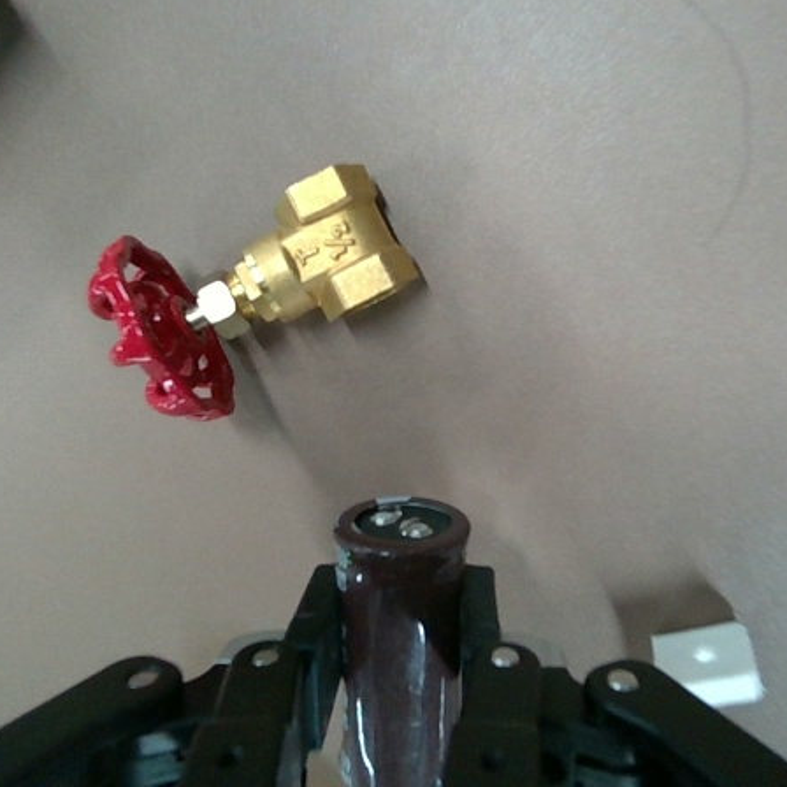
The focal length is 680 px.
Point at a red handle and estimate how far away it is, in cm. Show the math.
Pixel: (136, 290)
Opposite edges: (107, 250), (205, 418)
Size in pixels = sqrt((205 - 107)^2 + (418 - 250)^2) = 194 px
True size: about 4.7 cm
Depth = focal length * true size / size in pixels = 680 * 4.7 / 194 = 16.5 cm
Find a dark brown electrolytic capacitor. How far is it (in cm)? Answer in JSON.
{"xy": [401, 545], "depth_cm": 14.2}
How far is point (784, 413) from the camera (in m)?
0.177
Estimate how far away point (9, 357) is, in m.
0.220
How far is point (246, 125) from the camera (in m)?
0.192
